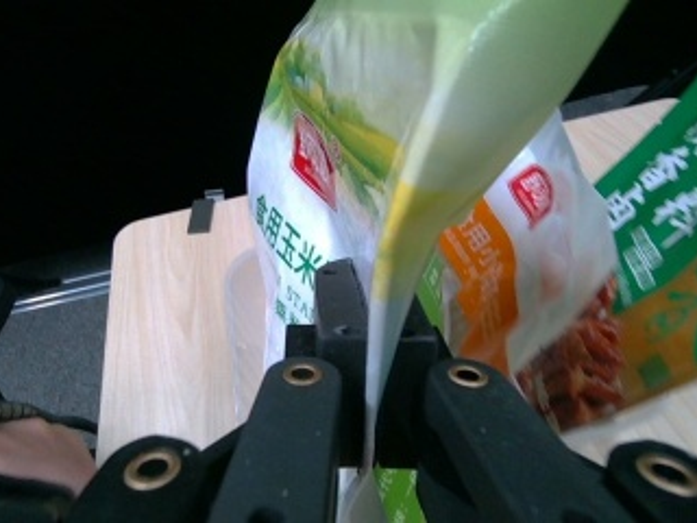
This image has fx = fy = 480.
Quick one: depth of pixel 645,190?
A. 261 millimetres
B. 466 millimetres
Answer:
A. 261 millimetres
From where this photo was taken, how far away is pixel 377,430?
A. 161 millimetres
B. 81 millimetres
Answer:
B. 81 millimetres
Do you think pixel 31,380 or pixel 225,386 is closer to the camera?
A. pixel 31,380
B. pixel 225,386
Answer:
B. pixel 225,386
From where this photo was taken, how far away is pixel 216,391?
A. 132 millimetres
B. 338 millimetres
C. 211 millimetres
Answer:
B. 338 millimetres
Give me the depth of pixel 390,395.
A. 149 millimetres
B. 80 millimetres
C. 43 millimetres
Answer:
B. 80 millimetres
